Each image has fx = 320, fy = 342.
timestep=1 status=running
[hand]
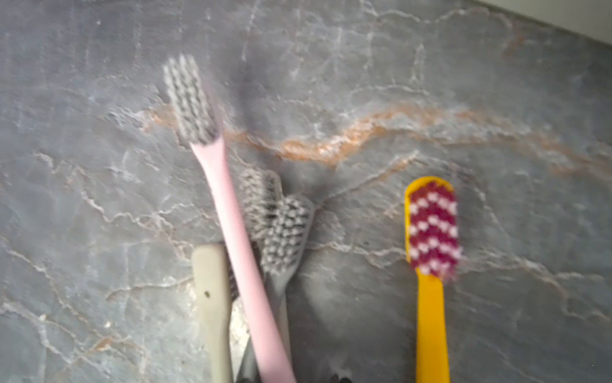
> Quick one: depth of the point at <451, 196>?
About 3.1 in.
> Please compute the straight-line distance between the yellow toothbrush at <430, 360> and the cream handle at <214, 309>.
About 2.6 in.
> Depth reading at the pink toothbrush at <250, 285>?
About 3.7 in.
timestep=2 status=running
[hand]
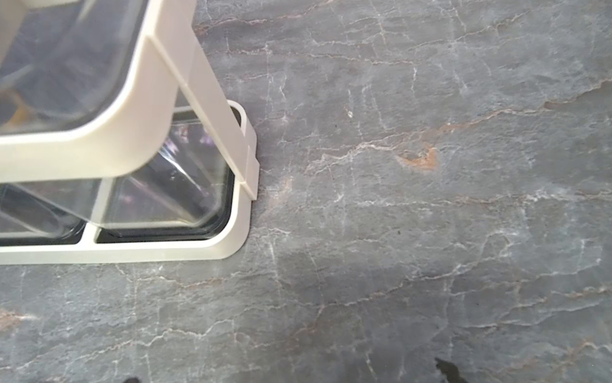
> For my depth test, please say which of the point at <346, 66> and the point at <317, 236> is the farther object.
The point at <346, 66>.
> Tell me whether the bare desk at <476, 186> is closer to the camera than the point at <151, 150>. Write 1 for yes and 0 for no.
0
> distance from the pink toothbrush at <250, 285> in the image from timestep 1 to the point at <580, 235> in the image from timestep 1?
About 3.6 in.
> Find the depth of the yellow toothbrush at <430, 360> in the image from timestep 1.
About 3.5 in.
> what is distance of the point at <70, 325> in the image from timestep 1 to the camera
About 4.9 in.
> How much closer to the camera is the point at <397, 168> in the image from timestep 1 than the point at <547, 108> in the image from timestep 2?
3.0 in.
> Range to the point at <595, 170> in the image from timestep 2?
About 6.3 in.
